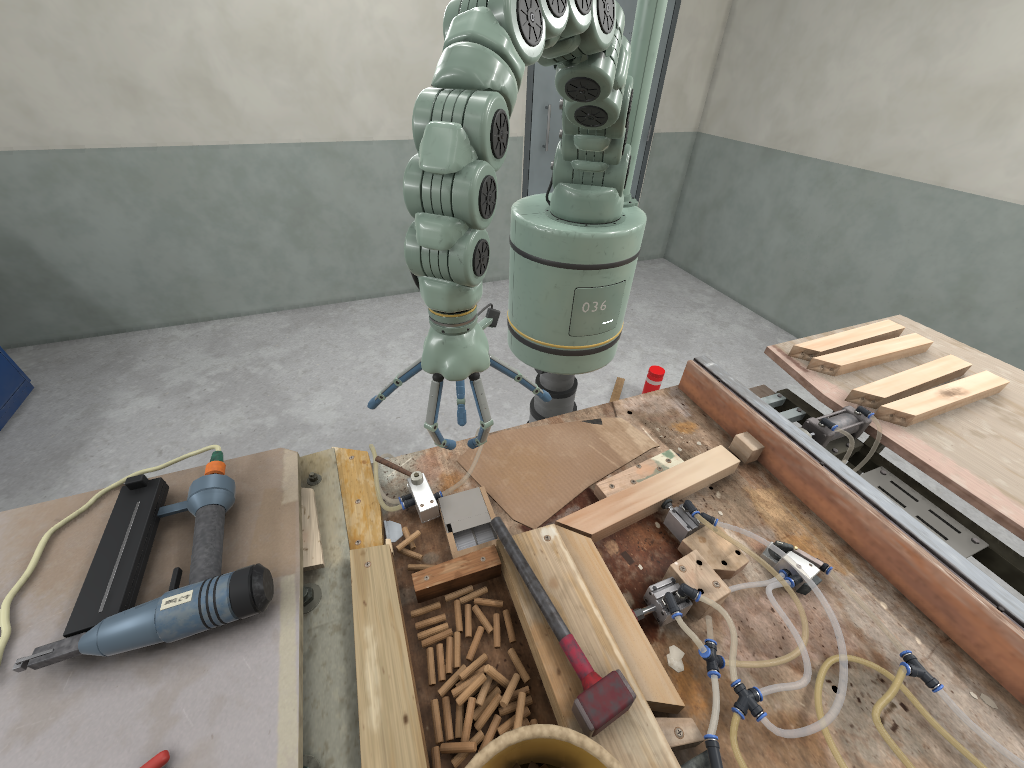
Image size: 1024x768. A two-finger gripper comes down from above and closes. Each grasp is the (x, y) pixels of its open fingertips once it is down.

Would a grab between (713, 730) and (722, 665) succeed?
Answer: No

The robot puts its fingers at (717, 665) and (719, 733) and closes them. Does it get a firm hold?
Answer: No

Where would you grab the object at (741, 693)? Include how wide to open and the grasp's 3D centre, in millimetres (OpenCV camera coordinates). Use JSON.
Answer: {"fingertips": [[738, 739], [739, 673]], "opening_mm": 74, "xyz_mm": [289, 409, 524]}

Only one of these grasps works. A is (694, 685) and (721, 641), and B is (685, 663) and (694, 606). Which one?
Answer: A

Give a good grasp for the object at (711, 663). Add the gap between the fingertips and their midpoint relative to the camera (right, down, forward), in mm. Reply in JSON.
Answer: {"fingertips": [[691, 670], [725, 651]], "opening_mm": 59, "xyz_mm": [264, 372, 552]}

